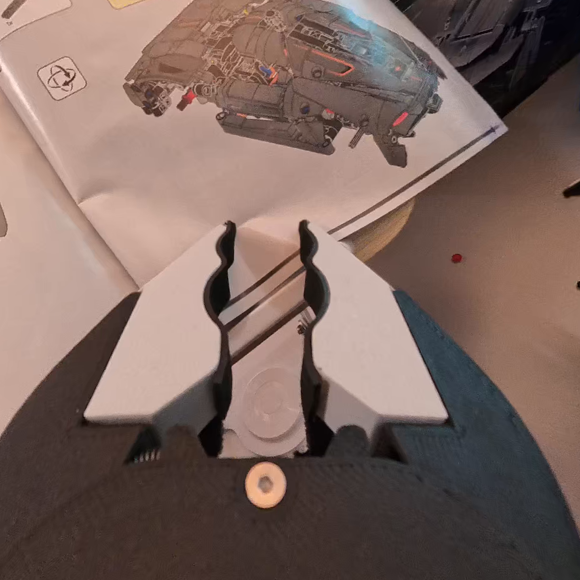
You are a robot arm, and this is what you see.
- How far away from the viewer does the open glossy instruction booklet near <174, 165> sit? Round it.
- 13 cm.
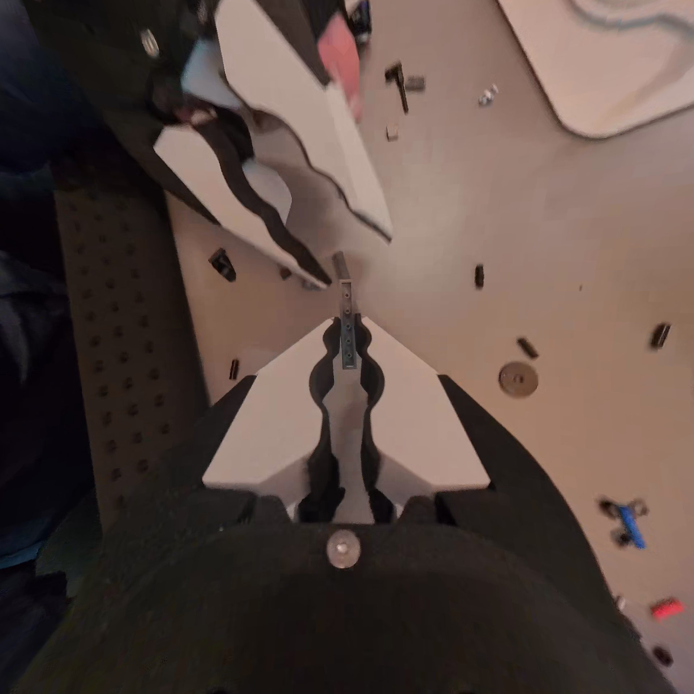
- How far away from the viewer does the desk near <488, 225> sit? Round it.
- 22 cm.
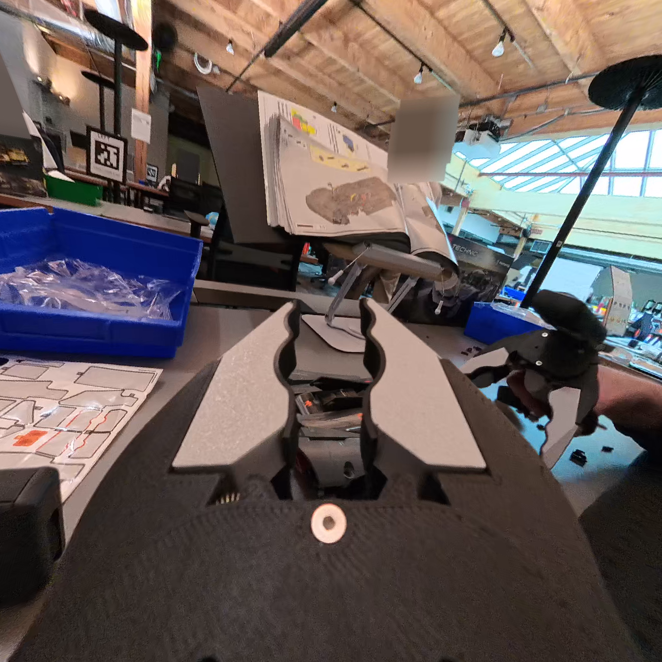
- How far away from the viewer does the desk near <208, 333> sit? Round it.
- 41 cm.
